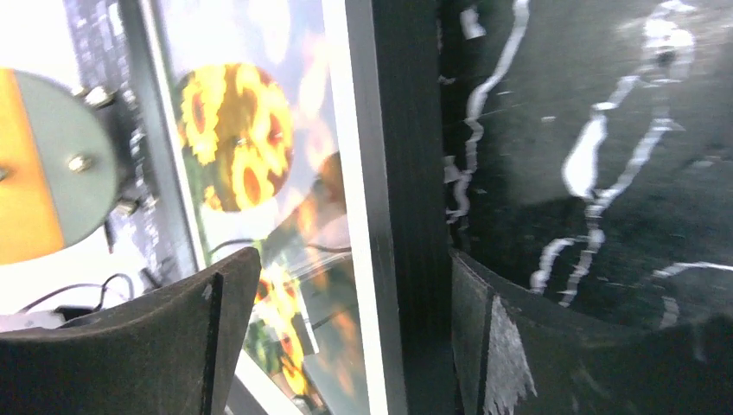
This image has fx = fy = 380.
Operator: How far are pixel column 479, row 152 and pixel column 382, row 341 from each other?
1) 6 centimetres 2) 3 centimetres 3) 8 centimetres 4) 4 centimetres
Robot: 3)
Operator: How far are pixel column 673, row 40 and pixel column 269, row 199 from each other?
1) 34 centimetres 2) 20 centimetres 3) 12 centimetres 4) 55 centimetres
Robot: 2)
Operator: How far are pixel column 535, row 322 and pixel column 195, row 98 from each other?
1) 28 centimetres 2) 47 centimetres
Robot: 1)
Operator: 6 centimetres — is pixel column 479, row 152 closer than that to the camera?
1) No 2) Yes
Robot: 1)
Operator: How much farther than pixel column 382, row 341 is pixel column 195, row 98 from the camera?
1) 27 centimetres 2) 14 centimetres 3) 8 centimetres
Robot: 2)
